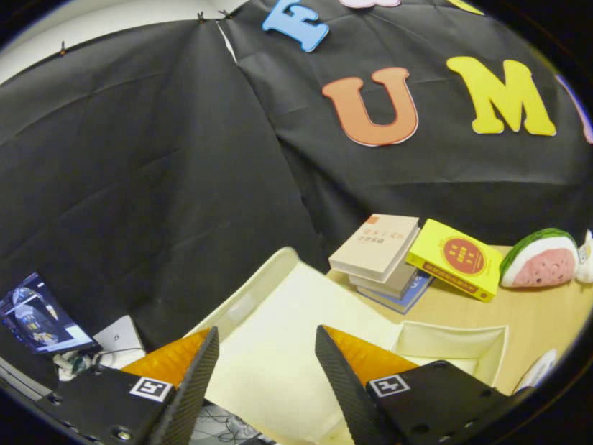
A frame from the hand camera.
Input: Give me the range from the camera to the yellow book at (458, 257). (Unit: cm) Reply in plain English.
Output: The yellow book at (458, 257) lies at roughly 47.2 cm from the camera.
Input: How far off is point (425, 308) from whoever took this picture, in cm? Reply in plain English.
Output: The distance from the camera to point (425, 308) is 46.6 cm.
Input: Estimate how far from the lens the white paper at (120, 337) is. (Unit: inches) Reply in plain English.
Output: The estimated depth of the white paper at (120, 337) from the camera is 21.7 in.
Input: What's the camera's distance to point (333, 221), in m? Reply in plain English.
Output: Seen from the camera, point (333, 221) lies at a depth of 1.041 m.
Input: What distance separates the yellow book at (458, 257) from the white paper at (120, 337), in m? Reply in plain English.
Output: The real-world distance between the yellow book at (458, 257) and the white paper at (120, 337) is approximately 1.114 m.
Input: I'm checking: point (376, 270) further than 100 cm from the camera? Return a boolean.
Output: false
